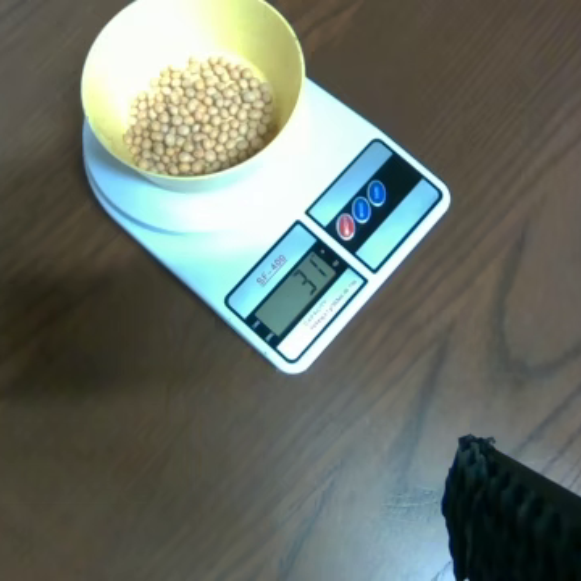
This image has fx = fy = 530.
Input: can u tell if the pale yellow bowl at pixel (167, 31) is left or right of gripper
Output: left
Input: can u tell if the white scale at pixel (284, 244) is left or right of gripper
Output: right
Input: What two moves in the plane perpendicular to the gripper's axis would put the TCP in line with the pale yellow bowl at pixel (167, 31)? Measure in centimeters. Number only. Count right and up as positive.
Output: (-2.9, 7.4)
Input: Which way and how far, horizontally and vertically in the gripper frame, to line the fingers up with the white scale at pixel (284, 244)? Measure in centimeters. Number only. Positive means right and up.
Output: (4.2, -4.1)
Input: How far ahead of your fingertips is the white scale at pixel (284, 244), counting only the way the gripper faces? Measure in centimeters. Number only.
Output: 22.3
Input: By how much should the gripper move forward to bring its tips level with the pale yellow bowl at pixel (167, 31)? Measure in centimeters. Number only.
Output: 27.4
